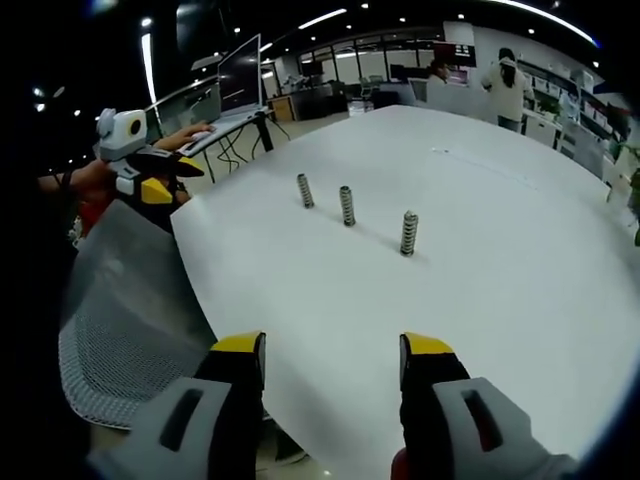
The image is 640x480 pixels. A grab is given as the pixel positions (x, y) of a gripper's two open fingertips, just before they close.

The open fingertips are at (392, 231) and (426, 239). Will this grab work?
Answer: Yes

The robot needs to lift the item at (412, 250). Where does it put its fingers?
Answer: [[396, 236], [422, 235]]

